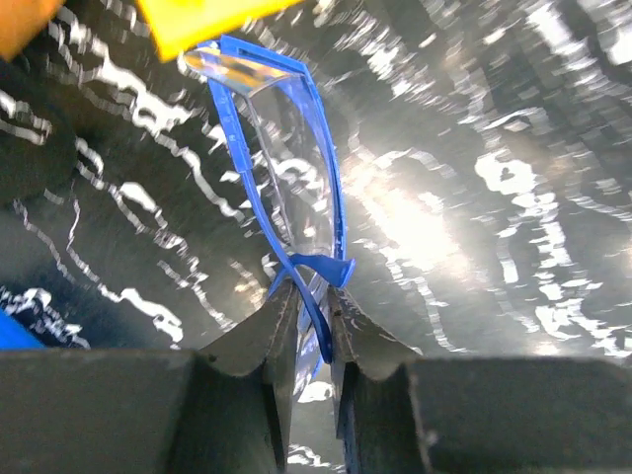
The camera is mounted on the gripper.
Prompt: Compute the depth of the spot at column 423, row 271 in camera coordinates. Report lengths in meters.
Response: Approximately 0.286 m.

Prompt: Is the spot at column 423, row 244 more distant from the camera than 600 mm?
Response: Nope.

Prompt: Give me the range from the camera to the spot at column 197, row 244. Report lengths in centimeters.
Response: Looks like 26.9 cm.

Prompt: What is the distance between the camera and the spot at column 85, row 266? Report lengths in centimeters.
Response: Estimated at 26.4 cm.

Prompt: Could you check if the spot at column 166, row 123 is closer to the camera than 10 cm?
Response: Nope.

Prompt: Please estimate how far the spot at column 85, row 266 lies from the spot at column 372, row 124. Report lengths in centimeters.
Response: Looks like 22.3 cm.

